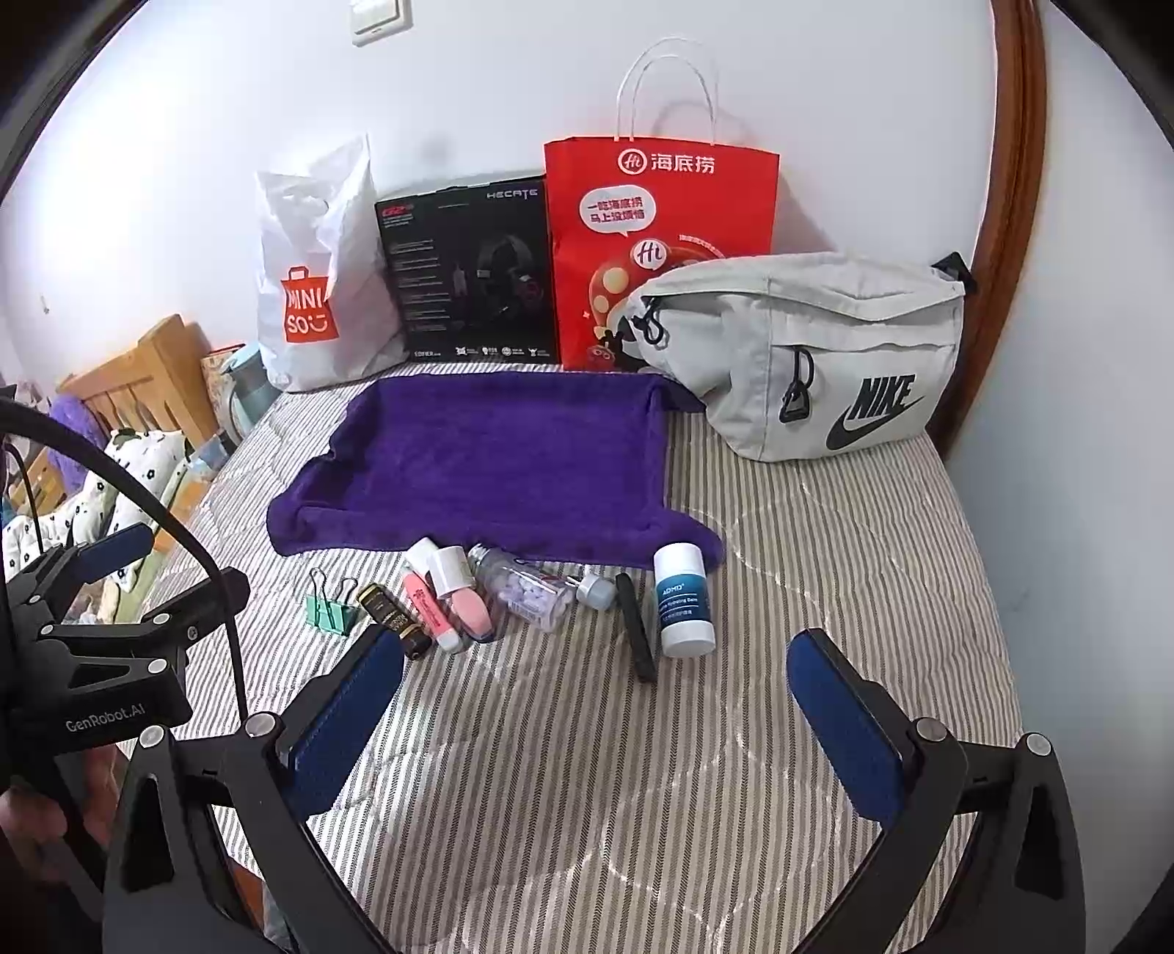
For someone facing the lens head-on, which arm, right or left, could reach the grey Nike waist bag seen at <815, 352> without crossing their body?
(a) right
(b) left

(b) left

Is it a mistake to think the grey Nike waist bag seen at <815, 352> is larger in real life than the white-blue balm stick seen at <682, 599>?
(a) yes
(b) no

(b) no

